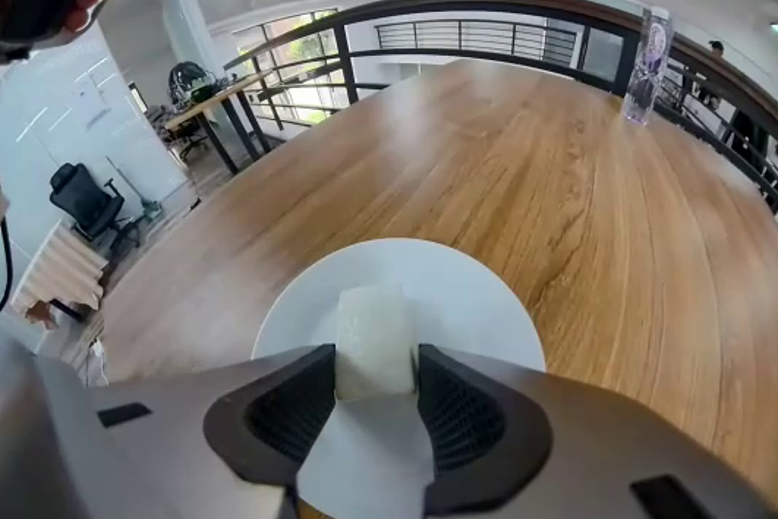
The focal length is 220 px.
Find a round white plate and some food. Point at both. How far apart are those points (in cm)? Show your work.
Round white plate: pixel (463, 308), depth ~ 11.1 cm
Food: pixel (375, 330), depth ~ 9.8 cm
Offset across the image ~ 4.7 cm
Depth offset = 11.1 - 9.8 = 1.3 cm
Total distance = sqrt(offset across the image**2 + depth offset**2) = sqrt(4.7**2 + 1.3**2) = 4.9 cm
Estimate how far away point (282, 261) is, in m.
0.161
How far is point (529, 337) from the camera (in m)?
0.092
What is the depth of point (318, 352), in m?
0.090
